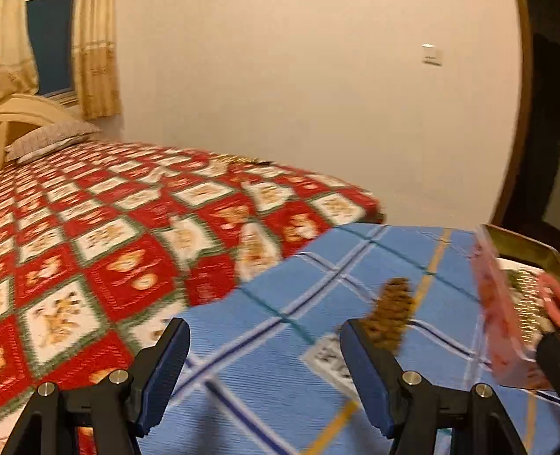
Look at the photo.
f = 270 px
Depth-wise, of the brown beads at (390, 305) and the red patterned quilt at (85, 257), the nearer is the brown beads.
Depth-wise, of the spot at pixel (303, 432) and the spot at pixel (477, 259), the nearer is the spot at pixel (303, 432).
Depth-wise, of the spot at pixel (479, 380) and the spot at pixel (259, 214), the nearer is the spot at pixel (479, 380).
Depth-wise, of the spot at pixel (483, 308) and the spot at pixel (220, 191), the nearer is the spot at pixel (483, 308).
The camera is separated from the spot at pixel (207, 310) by 184 millimeters.
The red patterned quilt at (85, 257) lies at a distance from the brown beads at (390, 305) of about 326 millimeters.
